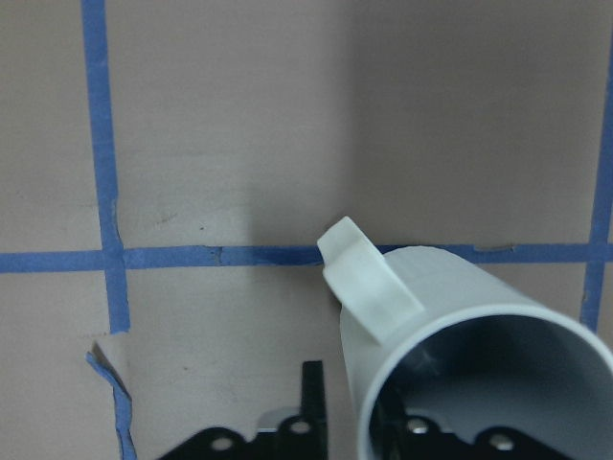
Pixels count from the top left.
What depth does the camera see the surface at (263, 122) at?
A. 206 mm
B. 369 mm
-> A
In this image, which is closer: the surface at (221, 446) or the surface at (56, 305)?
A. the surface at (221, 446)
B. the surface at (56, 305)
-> A
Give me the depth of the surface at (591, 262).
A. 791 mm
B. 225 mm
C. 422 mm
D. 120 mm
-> B
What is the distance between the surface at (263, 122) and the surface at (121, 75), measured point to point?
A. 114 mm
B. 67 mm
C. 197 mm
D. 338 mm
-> B
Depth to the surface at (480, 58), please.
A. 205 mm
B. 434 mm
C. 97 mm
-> A
